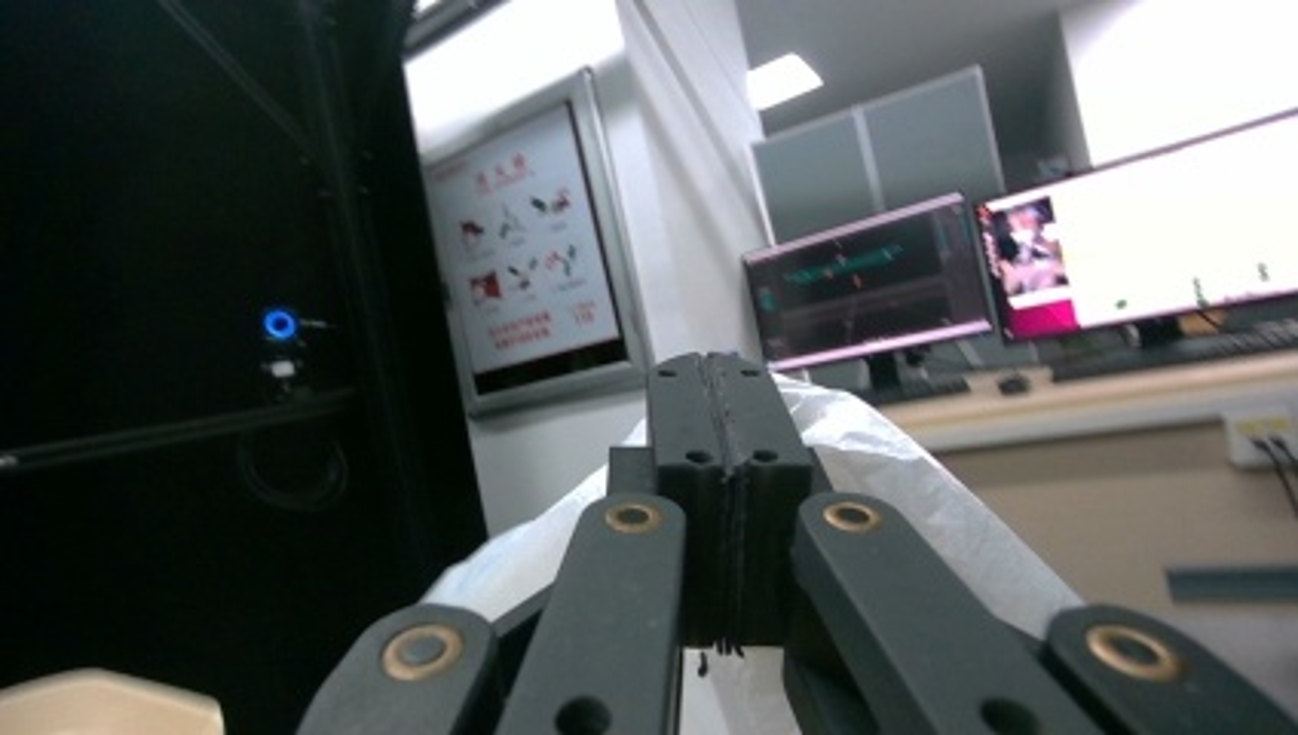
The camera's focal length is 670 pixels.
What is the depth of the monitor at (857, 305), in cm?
168.7
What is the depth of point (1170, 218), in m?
1.336
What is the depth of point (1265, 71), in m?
3.017
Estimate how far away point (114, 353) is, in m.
1.232
